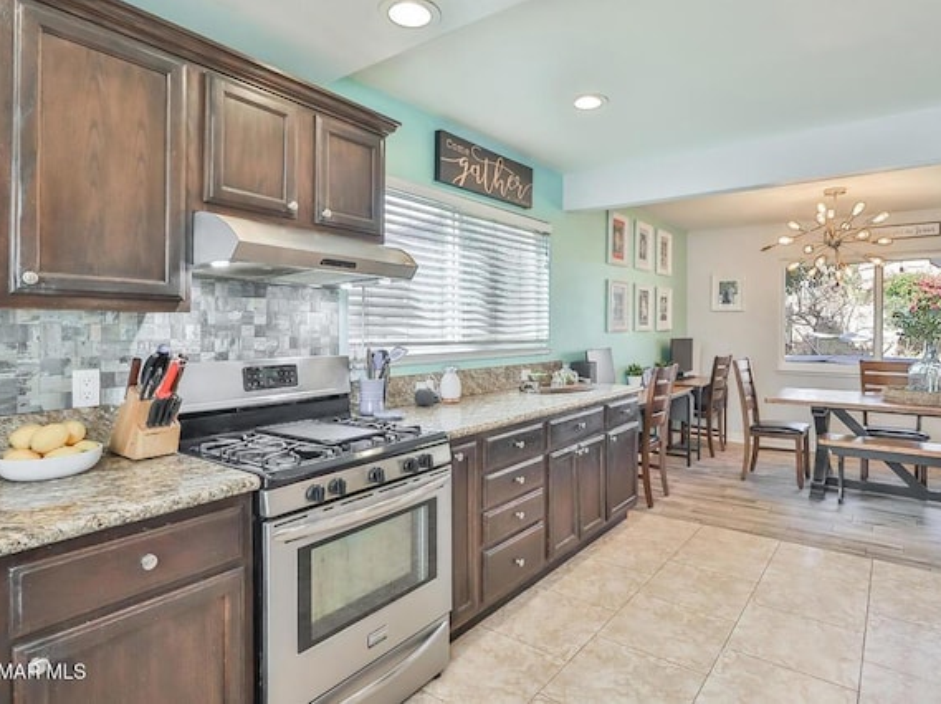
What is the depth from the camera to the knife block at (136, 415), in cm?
170.2
